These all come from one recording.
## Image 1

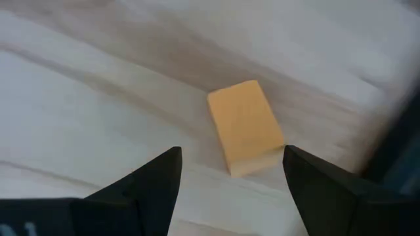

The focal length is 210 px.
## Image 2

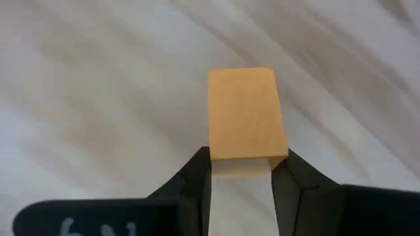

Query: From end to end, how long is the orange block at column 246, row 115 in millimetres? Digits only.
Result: 54
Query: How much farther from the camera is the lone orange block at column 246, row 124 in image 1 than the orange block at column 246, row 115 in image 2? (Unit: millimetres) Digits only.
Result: 27
